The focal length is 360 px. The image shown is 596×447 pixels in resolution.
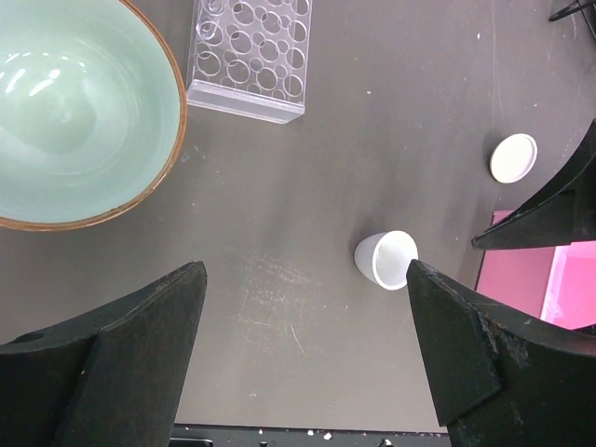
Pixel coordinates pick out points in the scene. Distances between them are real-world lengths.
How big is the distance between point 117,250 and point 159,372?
150 mm

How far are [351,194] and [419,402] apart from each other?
0.213 meters

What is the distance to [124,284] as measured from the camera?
23.2cm

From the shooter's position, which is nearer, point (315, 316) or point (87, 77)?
point (87, 77)

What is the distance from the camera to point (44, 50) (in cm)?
18.7

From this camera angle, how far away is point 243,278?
0.268m

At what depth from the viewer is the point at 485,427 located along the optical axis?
8.4cm

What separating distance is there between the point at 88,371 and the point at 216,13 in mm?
226

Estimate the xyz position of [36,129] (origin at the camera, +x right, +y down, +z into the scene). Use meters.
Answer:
(-0.142, -0.050, 0.192)

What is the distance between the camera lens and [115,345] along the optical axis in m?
0.081

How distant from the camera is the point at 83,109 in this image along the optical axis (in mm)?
202

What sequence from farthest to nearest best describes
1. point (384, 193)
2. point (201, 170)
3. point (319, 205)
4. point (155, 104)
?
point (384, 193) > point (319, 205) > point (201, 170) > point (155, 104)

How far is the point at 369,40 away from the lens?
12.34 inches

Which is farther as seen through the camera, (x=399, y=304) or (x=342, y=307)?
(x=399, y=304)

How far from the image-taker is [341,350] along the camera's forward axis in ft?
1.006

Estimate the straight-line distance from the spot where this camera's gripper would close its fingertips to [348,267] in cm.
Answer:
16.4

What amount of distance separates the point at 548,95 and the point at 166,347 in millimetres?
501

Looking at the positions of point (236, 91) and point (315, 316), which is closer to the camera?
point (236, 91)

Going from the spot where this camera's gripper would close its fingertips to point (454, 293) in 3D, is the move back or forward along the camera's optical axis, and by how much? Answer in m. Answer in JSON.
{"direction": "back", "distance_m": 0.046}

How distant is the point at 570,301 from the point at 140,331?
1.623 feet

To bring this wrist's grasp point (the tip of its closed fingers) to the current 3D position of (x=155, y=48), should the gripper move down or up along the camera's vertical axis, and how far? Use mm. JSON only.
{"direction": "up", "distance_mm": 108}

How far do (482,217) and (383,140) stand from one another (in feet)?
0.488

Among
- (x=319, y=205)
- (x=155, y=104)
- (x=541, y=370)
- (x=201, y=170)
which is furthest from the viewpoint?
(x=319, y=205)

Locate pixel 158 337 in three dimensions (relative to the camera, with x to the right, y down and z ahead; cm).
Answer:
(-4.1, 3.2, 10.3)

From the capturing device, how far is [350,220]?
30.8 cm

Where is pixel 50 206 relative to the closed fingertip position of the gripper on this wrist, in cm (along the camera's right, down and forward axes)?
(-12.2, -2.8, 2.3)

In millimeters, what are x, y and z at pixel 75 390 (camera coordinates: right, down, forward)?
(-42, 31, 67)
